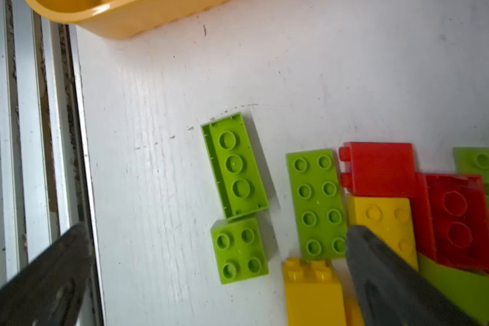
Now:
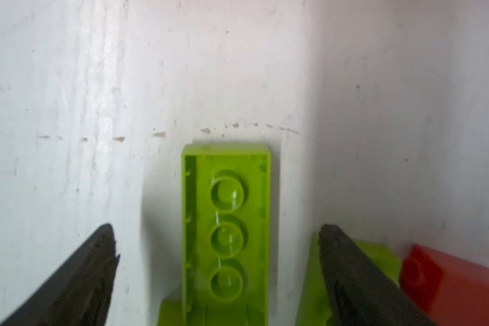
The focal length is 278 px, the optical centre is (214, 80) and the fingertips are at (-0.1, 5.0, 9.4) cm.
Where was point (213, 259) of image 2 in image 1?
[230, 176]
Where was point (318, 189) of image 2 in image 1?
[279, 129]
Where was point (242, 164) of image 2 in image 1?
[230, 124]
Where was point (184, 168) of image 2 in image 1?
[203, 133]
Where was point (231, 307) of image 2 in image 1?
[247, 201]
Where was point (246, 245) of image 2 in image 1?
[245, 165]
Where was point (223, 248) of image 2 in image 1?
[234, 169]
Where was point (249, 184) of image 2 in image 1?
[237, 133]
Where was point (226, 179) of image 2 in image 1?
[225, 132]
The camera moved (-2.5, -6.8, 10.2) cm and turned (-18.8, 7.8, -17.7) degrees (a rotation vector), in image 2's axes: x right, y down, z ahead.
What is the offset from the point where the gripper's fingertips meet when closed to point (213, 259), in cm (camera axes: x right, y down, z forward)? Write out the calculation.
Match in image 1: (230, 176)
Lens distortion: small
Without the rotation = (230, 176) rotated by (18.8, -7.8, 17.7) degrees = (178, 77)
Parallax in y = 77 - 259 = -182 px
Pixels from centre = 77 - 80 = -3 px
Depth = (focal length × move down - pixels from centre × move ahead) / parallax = (278 × (-6.8) - (-3) × 10.2) / (-182) = (-1890.4 - (-30.6)) / (-182) = -1859.8 / (-182) = 10.2 cm
Right of the camera ≈ 0.0 cm
Down from the camera ≈ 6.1 cm
From the fingertips = (right, down, depth) - fingertips = (0.0, 6.1, 10.2) - (-0.1, 5.0, 9.4) = (0.1, 1.1, 0.8) cm
Would closing now pinch that exact spot? maybe
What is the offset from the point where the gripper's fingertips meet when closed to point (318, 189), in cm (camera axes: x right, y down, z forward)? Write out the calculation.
Match in image 1: (279, 129)
Lens distortion: small
Without the rotation = (279, 129) rotated by (18.8, -7.8, 17.7) degrees = (236, 49)
Parallax in y = 49 - 189 = -140 px
Pixels from centre = 49 - 80 = -31 px
Depth = (focal length × move down - pixels from centre × move ahead) / parallax = (278 × (-6.8) - (-31) × 10.2) / (-140) = (-1890.4 - (-316.2)) / (-140) = -1574.2 / (-140) = 11.2 cm
Right of the camera ≈ 4.2 cm
Down from the camera ≈ 4.1 cm
From the fingertips = (right, down, depth) - fingertips = (4.2, 4.1, 11.2) - (-0.1, 5.0, 9.4) = (4.3, -0.9, 1.8) cm
Would closing now pinch that exact spot? no
